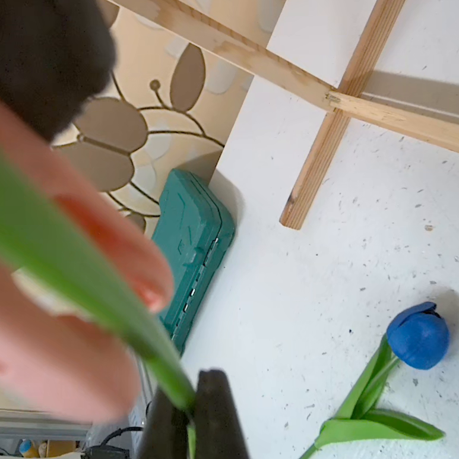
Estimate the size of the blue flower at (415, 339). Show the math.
Actual size ≈ 3.9 cm
Edge pixels: (394, 352), (446, 323)
Apparent size = √((446 − 394)² + (352 − 323)²) = 60 px
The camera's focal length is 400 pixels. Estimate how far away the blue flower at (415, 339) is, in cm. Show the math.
Distance = focal length × actual size / apparent size = 400 × 3.9 / 60 = 26.0 cm
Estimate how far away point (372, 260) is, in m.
0.354
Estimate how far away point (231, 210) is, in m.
0.585
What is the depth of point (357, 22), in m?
0.452
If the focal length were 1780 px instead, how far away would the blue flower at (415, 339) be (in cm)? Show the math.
Distance = focal length × actual size / apparent size = 1780 × 3.9 / 60 = 115.7 cm
